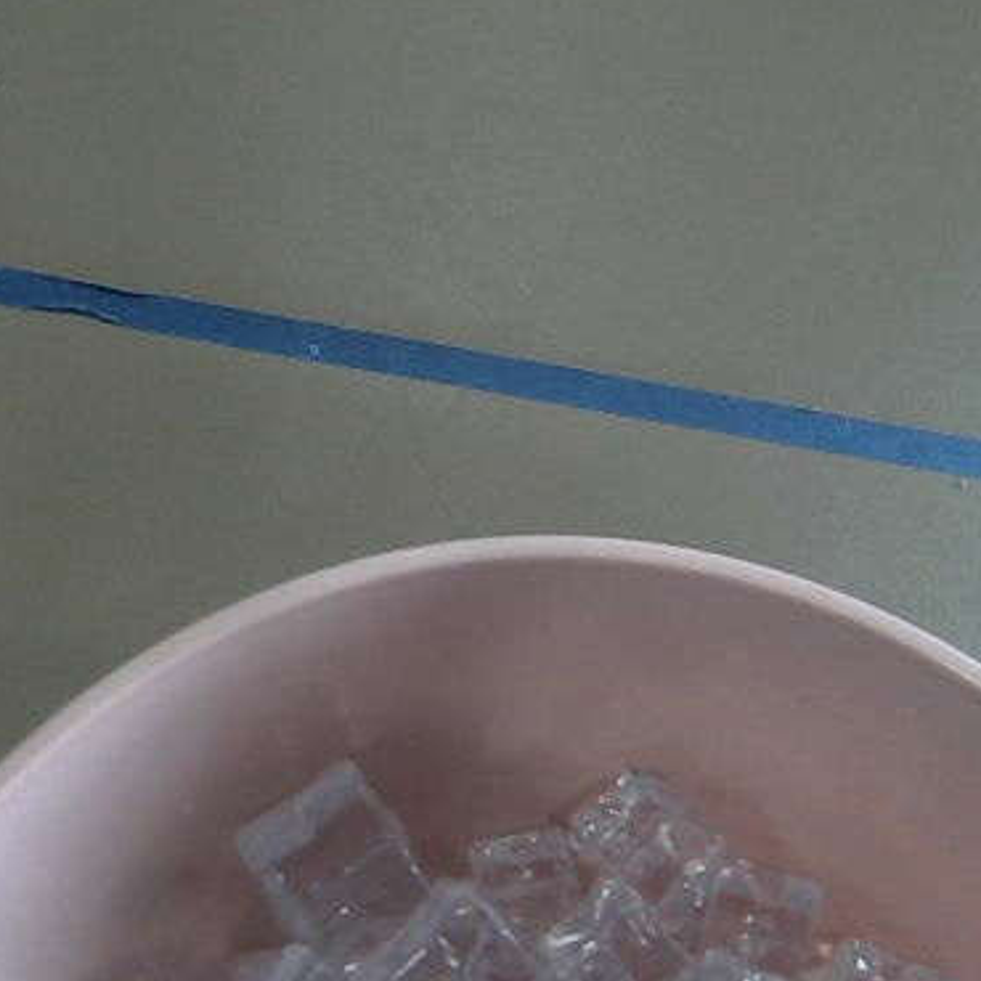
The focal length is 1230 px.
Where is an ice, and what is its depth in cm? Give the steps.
Position in the image: (332, 863)
Endpoints: (291, 798), (382, 932)
Span in the image = sqrt((382 - 291)^2 + (932 - 798)^2) = 162 px
Real span ≈ 2.8 cm
Depth = focal length * real span / span in the image = 1230 * 2.8 / 162 = 21.3 cm
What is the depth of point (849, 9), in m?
0.339
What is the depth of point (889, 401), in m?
0.297
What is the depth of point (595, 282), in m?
0.301
